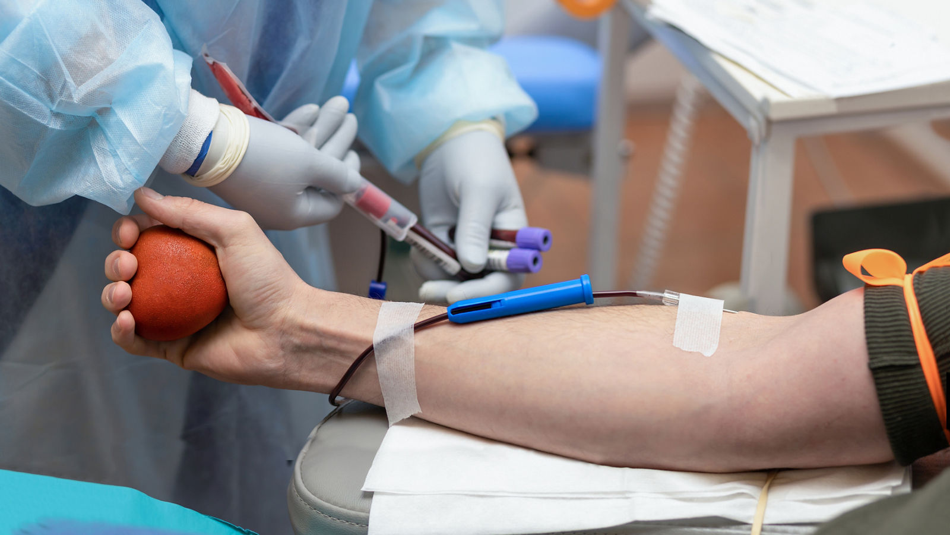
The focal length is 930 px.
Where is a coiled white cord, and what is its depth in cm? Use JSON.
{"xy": [667, 181], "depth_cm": 116.4}
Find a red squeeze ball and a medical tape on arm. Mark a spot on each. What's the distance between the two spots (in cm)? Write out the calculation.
Red squeeze ball: pixel (174, 285), depth ≈ 50.2 cm
Medical tape on arm: pixel (396, 358), depth ≈ 53.0 cm
Offset across the image ≈ 12.5 cm
Depth offset = 53.0 - 50.2 = 2.8 cm
Total distance = √(offset across the image² + depth offset²) = √(12.5² + 2.8²) = 12.8 cm
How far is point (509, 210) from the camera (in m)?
0.67
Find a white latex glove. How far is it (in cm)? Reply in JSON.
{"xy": [472, 208], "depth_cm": 62.9}
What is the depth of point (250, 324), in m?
0.54
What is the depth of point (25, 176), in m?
0.50
